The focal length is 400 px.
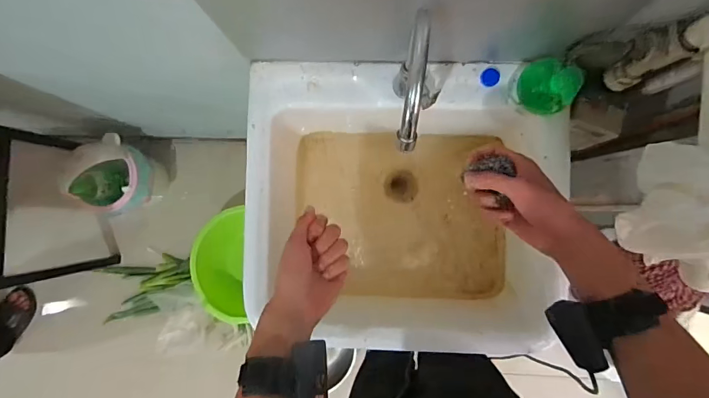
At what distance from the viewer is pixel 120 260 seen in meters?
1.60

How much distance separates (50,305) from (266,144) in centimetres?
144.8

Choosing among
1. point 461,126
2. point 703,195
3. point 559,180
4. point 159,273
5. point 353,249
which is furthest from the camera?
point 159,273

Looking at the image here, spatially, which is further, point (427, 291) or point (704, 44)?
point (427, 291)

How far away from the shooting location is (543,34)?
1.999ft

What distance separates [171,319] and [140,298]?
0.586 feet

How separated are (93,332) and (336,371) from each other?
109.3 centimetres

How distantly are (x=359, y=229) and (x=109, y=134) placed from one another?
3.216 ft

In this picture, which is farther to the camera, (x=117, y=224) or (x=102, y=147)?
(x=117, y=224)

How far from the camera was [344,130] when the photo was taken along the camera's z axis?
0.83 metres

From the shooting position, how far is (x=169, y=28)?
1376 mm

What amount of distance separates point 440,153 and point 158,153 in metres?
1.16

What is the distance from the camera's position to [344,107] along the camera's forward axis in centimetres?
74.9

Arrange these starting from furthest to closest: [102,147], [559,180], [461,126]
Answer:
[102,147] → [461,126] → [559,180]

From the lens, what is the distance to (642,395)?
38.2cm

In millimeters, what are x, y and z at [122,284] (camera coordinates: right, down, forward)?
(-940, 346, 1625)

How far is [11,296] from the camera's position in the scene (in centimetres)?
155.0

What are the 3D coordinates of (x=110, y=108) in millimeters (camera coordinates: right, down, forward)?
(-827, -307, 1356)

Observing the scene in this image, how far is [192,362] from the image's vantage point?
5.042ft

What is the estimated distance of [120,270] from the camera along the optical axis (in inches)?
63.35

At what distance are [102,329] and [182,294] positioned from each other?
0.46 metres

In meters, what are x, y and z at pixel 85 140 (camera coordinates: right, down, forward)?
(-0.872, -0.189, 1.301)
